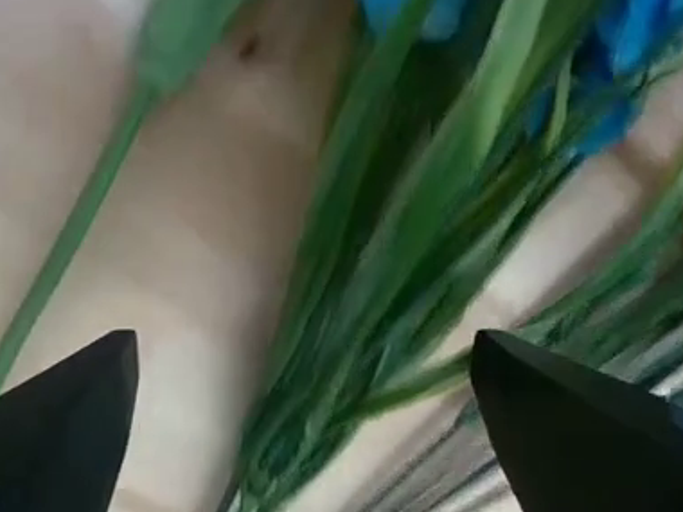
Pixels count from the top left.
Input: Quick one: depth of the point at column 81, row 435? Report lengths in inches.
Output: 2.9
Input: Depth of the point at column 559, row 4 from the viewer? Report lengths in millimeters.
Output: 81
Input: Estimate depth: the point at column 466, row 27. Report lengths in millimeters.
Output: 85
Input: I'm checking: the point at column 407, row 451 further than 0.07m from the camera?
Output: Yes.
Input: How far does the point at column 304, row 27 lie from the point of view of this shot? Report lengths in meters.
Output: 0.108
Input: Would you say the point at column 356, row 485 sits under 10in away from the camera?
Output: Yes.
